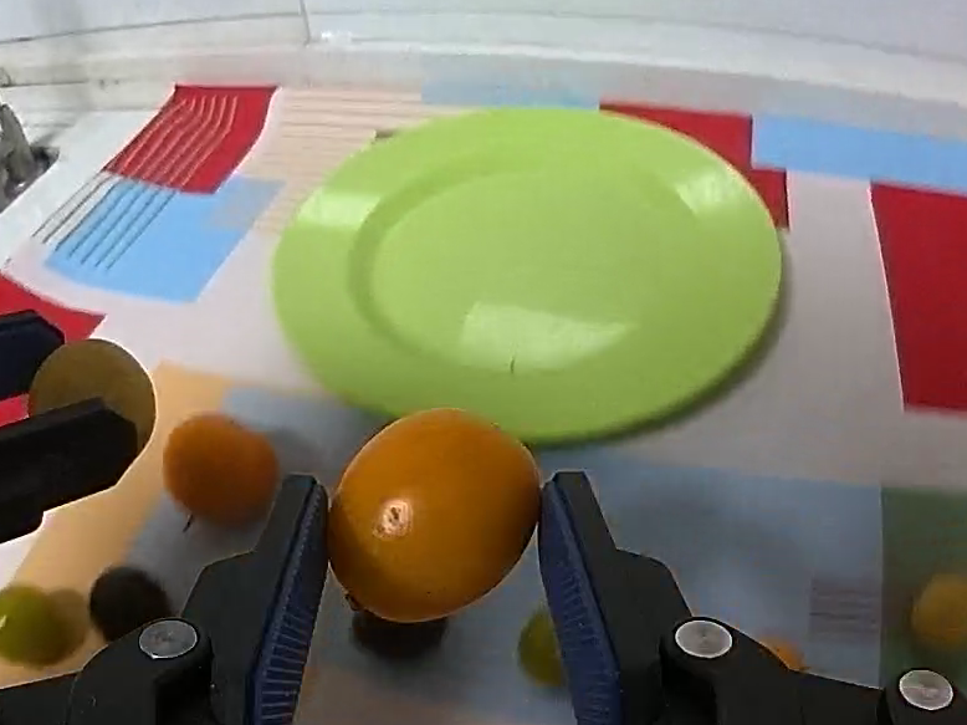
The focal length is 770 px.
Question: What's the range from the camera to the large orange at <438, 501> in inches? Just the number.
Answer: 4.4

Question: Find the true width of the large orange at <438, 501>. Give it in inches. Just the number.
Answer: 1.2

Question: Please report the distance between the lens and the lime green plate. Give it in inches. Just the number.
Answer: 12.8

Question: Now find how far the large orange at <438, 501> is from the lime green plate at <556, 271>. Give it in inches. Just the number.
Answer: 8.8

